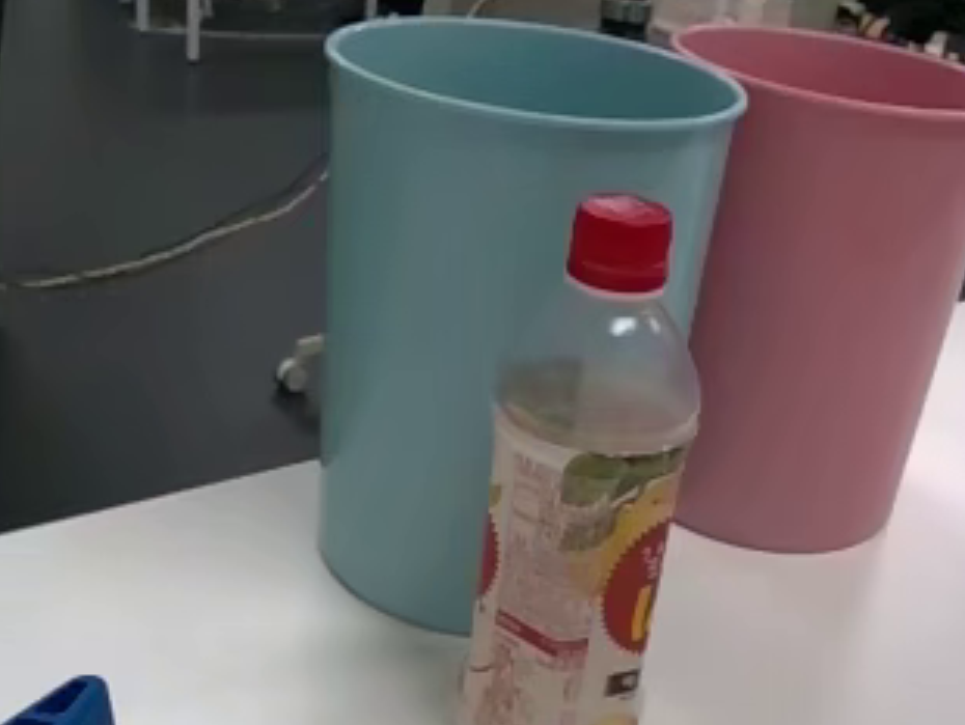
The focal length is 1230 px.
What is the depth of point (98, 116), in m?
4.028
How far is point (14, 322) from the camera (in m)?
2.550
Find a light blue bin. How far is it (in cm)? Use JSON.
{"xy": [496, 294], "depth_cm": 43.3}
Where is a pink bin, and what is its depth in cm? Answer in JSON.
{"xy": [835, 275], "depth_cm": 52.8}
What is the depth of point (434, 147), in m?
0.417
